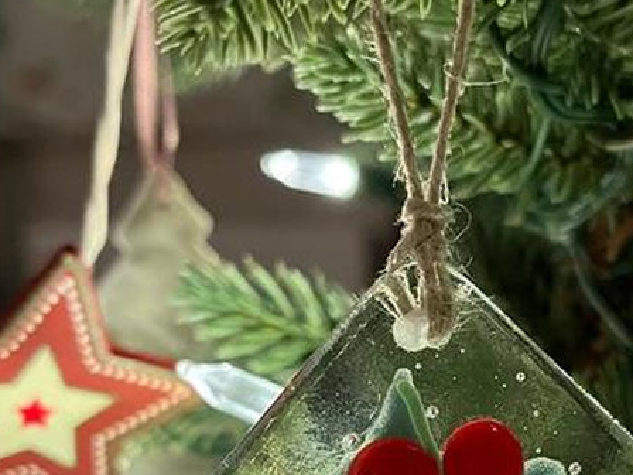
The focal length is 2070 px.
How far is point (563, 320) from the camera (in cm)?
40.8
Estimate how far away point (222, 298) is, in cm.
40.1
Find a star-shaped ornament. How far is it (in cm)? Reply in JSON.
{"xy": [31, 395], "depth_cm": 37.6}
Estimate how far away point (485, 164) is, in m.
0.357
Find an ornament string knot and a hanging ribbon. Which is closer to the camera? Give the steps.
Ornament string knot: pixel (428, 272), depth ≈ 30.6 cm
Hanging ribbon: pixel (151, 88), depth ≈ 44.9 cm
Comparison: 30.6 < 44.9
Closer: ornament string knot
